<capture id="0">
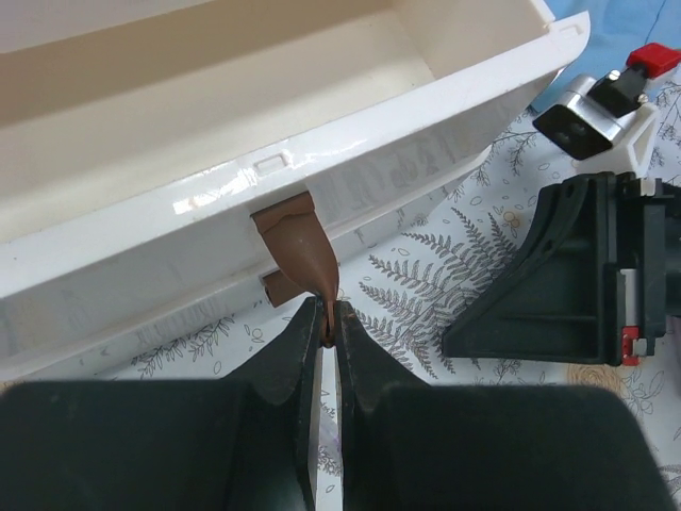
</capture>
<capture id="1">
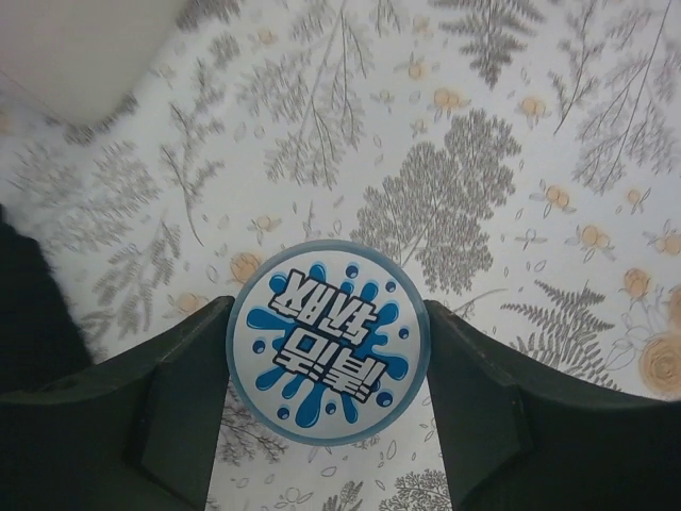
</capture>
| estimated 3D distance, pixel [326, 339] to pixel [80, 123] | 20 cm |
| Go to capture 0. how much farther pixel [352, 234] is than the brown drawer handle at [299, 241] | 8 cm |
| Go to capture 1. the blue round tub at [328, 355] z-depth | 13 cm |
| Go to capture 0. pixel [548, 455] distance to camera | 3 cm |
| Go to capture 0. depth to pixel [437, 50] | 22 cm |
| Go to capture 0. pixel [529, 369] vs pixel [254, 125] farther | pixel [529, 369] |
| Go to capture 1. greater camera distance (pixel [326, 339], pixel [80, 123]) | pixel [80, 123] |
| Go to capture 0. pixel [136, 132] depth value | 20 cm |
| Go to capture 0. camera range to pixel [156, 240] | 11 cm |
